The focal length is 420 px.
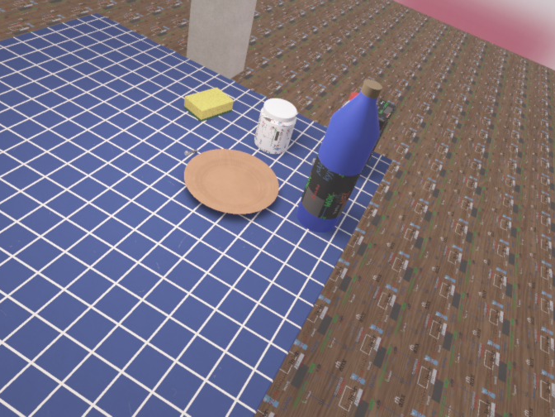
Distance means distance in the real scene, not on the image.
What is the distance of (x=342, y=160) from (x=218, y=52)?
2053 millimetres

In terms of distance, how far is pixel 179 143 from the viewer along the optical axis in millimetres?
941

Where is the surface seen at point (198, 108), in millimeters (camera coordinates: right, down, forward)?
(-186, -235, 997)

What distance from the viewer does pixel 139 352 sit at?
1.966 ft

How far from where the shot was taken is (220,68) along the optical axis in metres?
2.587

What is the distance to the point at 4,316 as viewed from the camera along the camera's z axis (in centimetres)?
59.3

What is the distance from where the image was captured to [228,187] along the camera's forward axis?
873mm

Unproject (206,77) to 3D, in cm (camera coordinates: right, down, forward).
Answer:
(-19.5, -36.2, 116.7)

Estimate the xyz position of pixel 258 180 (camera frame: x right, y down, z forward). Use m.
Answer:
(-0.042, -0.060, 0.906)

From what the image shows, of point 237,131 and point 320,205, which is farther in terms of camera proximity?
point 237,131

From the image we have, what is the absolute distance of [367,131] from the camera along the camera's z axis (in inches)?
27.03

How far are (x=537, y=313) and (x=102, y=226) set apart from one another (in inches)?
74.98

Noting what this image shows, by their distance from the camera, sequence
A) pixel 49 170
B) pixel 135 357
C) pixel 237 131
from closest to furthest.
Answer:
pixel 135 357, pixel 49 170, pixel 237 131

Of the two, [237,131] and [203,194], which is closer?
[203,194]

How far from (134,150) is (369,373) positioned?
43.50 inches

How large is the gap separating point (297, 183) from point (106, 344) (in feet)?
1.677

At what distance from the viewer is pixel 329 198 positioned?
78.1 cm

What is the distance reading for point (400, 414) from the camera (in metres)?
1.391

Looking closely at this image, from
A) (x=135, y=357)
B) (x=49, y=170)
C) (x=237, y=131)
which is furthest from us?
(x=237, y=131)

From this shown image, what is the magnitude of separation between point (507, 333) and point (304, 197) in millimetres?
1407

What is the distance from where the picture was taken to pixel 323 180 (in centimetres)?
76.3

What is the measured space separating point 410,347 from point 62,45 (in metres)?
1.508

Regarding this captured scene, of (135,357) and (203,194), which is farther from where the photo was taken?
(203,194)
